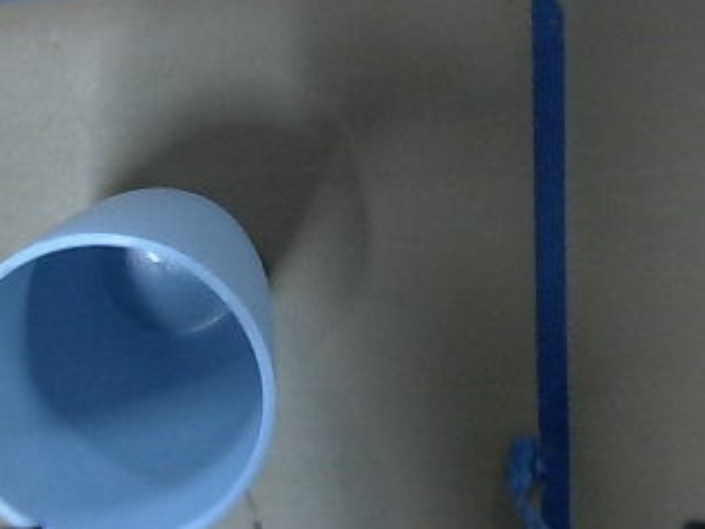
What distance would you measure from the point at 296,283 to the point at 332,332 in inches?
0.81

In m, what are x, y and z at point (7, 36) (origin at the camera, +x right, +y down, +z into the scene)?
(-0.110, -0.072, 0.317)

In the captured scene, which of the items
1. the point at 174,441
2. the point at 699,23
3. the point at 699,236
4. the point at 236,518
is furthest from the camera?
the point at 236,518

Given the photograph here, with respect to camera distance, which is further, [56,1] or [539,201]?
[539,201]

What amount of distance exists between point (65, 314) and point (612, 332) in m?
0.177

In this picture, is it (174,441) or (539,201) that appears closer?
(174,441)

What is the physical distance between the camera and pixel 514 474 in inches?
14.21

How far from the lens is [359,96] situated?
324 mm

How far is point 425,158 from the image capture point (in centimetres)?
33.0

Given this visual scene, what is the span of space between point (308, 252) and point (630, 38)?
0.401ft

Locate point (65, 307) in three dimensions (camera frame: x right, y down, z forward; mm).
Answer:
(-88, 13, 314)

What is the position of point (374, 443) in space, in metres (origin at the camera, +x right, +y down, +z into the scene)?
(0.007, 0.061, 0.360)

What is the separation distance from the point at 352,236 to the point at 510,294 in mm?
55

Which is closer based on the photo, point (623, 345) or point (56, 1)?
point (56, 1)

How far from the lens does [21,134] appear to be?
0.326 m

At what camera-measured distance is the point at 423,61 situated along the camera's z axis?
32.1 centimetres

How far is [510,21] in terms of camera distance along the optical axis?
317 millimetres

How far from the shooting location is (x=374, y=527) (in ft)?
1.211

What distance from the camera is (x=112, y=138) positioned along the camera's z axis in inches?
12.88

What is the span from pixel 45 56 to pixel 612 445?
228mm

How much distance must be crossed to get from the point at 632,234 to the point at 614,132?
3.4 cm

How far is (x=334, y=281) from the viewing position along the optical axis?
1.123 feet

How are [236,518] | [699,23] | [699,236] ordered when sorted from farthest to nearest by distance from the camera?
[236,518] > [699,236] > [699,23]
